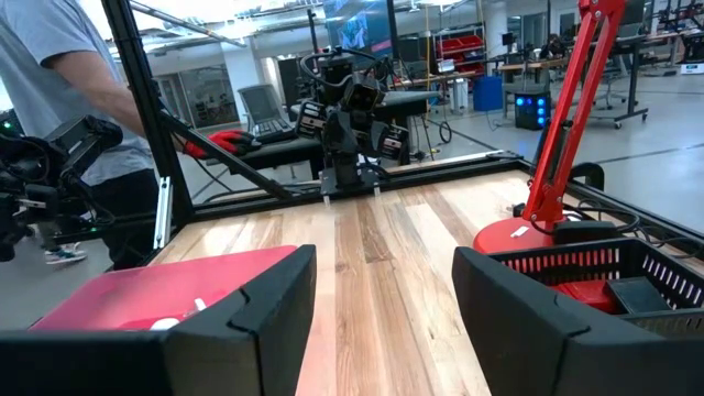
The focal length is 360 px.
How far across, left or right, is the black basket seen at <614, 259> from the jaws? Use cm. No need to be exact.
Right: 25 cm.
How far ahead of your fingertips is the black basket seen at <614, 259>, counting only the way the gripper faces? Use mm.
About 216 mm.
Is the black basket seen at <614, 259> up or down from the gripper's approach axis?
Down.
